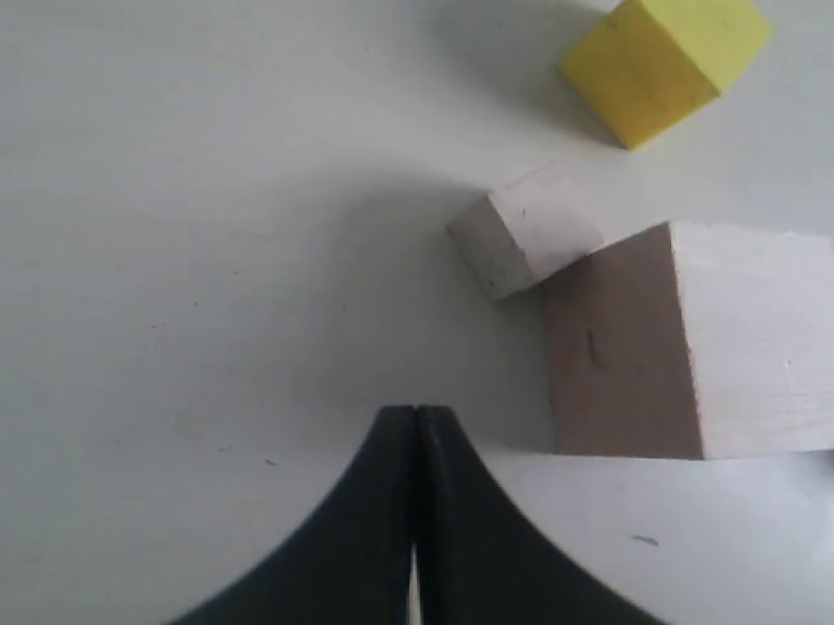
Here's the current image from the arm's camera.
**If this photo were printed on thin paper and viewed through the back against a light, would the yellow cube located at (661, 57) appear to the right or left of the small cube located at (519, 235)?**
left

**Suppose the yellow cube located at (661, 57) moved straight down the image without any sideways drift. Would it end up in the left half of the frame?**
no

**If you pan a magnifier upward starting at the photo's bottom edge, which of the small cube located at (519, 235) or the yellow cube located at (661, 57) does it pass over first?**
the small cube

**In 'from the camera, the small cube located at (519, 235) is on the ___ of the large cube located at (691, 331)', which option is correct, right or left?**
left

